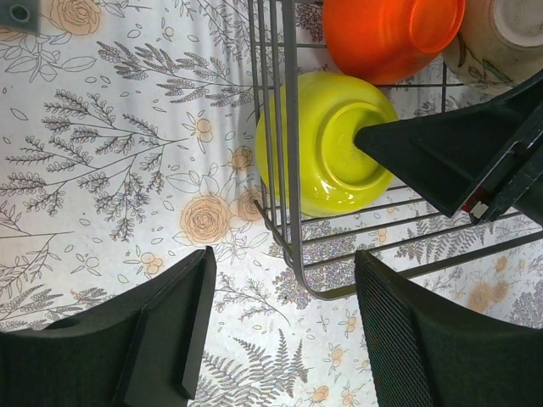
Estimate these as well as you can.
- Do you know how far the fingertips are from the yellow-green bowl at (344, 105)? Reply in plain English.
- The yellow-green bowl at (344, 105) sits 0.123 m from the gripper's fingertips.
